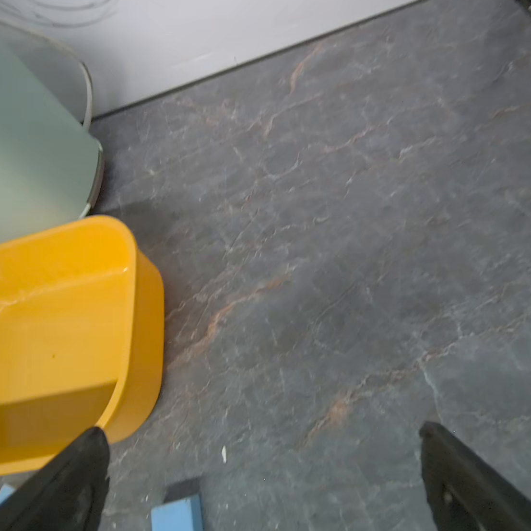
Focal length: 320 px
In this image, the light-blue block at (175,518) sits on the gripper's left.
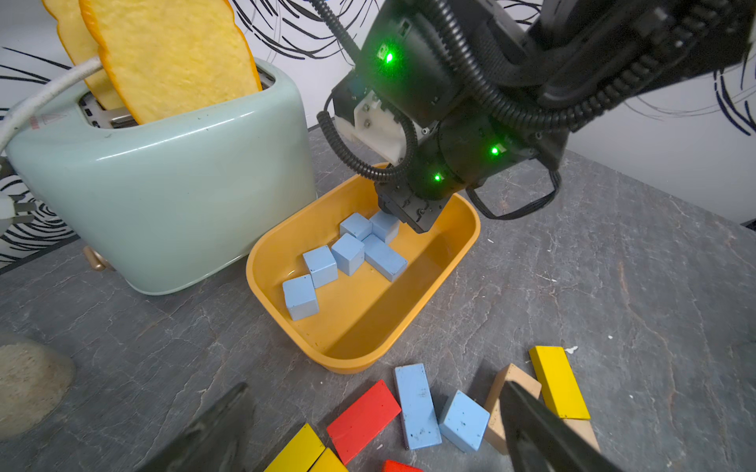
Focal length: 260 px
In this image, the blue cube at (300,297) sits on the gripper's left.
